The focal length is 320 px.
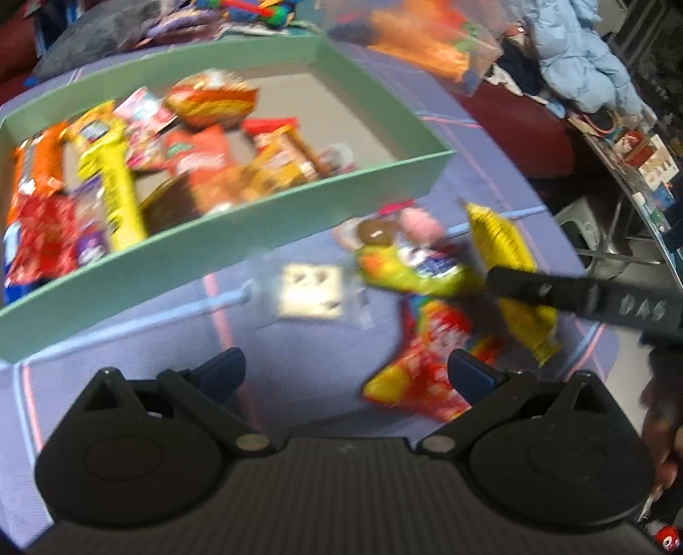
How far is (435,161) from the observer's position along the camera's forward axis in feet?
0.76

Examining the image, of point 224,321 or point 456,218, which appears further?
point 456,218

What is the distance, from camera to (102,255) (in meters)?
0.16

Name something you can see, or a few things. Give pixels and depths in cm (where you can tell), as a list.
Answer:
- green box (222,243): 17.0 cm
- clear-wrapped white snack (310,290)
- yellow-green packet (410,272): 21.1 cm
- brown ball (375,231): 22.8 cm
- red-yellow packet (427,363): 17.9 cm

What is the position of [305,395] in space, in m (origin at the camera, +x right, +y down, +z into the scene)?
(-0.022, 0.070, 0.172)

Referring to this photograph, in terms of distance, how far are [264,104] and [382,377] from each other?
0.928 ft

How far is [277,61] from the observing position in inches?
12.16

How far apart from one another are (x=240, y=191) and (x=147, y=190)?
0.255 feet

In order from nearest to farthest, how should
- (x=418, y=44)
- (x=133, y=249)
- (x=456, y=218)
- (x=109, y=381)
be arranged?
(x=109, y=381), (x=133, y=249), (x=456, y=218), (x=418, y=44)

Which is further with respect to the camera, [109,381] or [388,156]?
[388,156]

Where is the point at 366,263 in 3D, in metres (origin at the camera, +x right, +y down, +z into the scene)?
(0.014, -0.006, 0.205)

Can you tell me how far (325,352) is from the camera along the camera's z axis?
188 millimetres

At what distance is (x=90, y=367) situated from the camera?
0.14m

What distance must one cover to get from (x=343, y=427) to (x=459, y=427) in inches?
4.65

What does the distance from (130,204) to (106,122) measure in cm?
11.9

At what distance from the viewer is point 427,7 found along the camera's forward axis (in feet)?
1.55

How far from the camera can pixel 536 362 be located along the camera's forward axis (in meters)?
0.22

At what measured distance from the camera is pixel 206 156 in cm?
21.6
